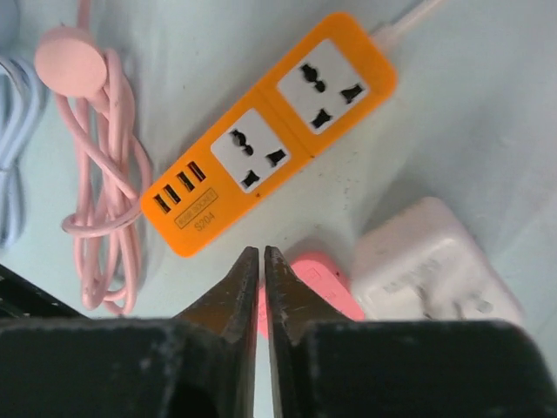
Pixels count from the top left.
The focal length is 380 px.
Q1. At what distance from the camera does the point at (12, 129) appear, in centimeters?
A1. It's about 25.6 cm away.

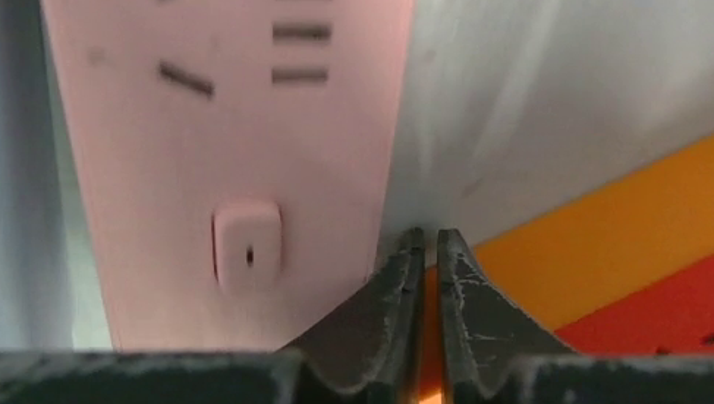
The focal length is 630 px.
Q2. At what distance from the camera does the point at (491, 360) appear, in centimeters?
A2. It's about 7.5 cm away.

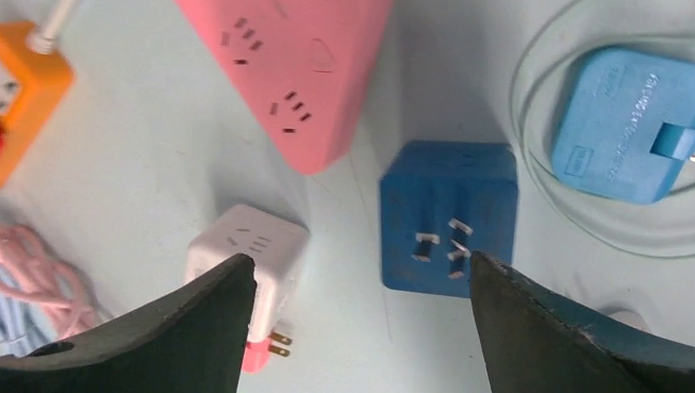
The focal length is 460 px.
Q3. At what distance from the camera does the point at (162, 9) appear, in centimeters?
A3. It's about 27.7 cm away.

